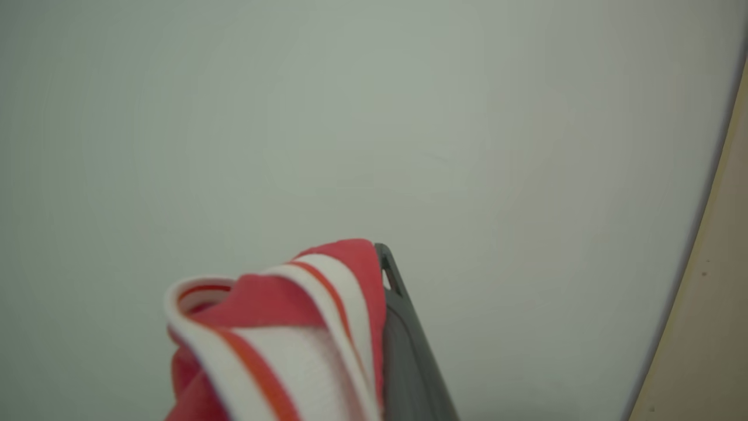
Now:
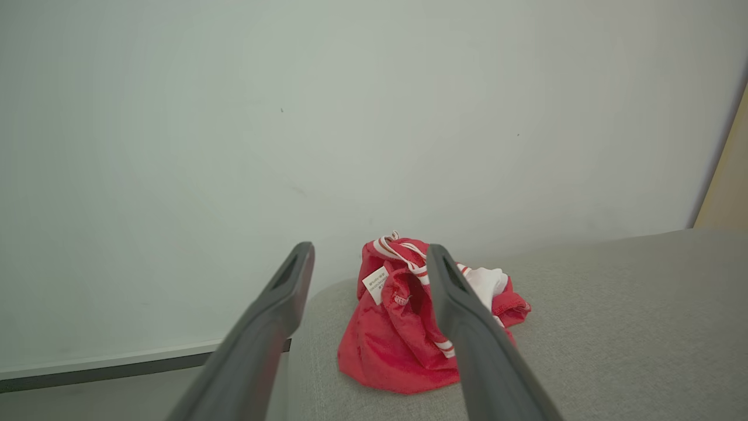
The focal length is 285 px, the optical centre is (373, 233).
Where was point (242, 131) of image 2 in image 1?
[181, 272]
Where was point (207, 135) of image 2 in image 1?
[138, 272]
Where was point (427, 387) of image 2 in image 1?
out of view
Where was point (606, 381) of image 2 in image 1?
out of view
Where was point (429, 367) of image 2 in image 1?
out of view
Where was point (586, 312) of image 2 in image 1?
out of view
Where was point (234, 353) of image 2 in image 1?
on the gripper
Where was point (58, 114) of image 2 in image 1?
out of view
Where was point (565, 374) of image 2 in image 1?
out of view
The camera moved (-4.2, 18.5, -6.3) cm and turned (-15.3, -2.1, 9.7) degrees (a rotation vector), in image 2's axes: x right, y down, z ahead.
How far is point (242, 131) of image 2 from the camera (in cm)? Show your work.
Same point in image 1: (181, 272)
Lens distortion: small
Corrected for the turn = (181, 272) rotated by (15.3, 2.1, -9.7) degrees = (201, 226)
Shift in y = 226 − 131 = 95 px
Pixels from centre = 226 − 233 = -7 px
Depth = (focal length × move down − pixels from centre × move ahead) ÷ shift = (285 × 18.5 − (-7) × (-6.3)) ÷ 95 = (5272.5 − 44.1) ÷ 95 = 5228.4 ÷ 95 = 55.0 cm
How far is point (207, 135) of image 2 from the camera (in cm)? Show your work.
Same point in image 1: (138, 272)
Lens distortion: small
Corrected for the turn = (138, 272) rotated by (15.3, 2.1, -9.7) degrees = (162, 232)
Shift in y = 232 − 135 = 97 px
Pixels from centre = 232 − 233 = -1 px
Depth = (focal length × move down − pixels from centre × move ahead) ÷ shift = (285 × 18.5 − (-1) × (-6.3)) ÷ 97 = (5272.5 − 6.3) ÷ 97 = 5266.2 ÷ 97 = 54.3 cm
